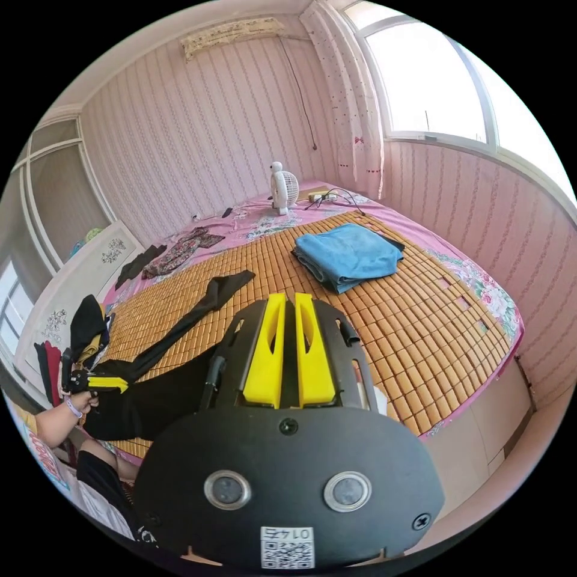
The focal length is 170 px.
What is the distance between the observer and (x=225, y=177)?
4.121 ft

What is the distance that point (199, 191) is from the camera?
1273mm

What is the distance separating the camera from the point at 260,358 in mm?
72

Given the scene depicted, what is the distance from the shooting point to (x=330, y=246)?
456mm

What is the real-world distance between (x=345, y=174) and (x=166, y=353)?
1.904 m

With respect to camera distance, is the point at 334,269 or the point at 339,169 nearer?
the point at 334,269

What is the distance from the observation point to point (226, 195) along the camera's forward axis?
136.2cm

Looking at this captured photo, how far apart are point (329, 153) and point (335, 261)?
5.211 ft

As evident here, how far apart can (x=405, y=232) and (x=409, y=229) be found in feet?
0.114

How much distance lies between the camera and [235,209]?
123.2 cm

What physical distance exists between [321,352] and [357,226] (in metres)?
0.546

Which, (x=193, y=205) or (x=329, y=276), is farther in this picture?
(x=193, y=205)

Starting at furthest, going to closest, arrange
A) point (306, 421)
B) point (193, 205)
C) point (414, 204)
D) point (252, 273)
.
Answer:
point (193, 205), point (414, 204), point (252, 273), point (306, 421)

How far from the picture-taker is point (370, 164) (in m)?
0.974

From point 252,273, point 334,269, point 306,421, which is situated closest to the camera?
point 306,421

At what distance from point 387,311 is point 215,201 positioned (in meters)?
1.667

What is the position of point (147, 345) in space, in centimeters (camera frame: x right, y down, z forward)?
(-47.1, 17.3, 42.7)

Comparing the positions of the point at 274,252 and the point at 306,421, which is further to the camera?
the point at 274,252

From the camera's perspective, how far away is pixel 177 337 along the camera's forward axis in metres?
0.412

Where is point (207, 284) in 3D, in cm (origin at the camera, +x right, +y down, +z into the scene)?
(-29.5, -3.3, 56.4)

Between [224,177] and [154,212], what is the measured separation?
79.8 cm

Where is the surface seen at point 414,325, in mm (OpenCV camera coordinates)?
(244, 62, 272)

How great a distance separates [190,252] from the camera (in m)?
0.832
